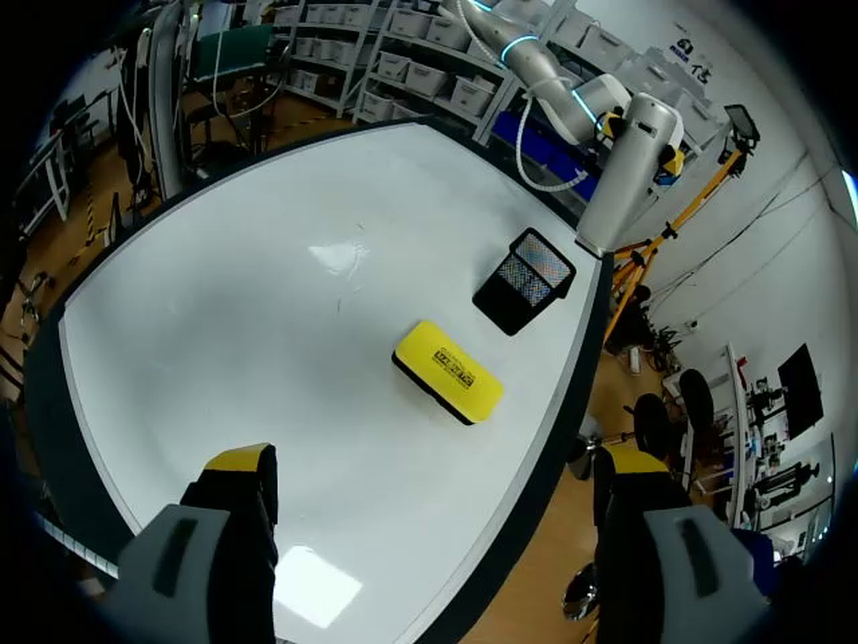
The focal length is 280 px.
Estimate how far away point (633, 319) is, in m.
1.648
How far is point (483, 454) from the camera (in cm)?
26.4
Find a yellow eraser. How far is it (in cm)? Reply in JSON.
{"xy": [433, 361], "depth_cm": 26.6}
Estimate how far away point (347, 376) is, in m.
0.254
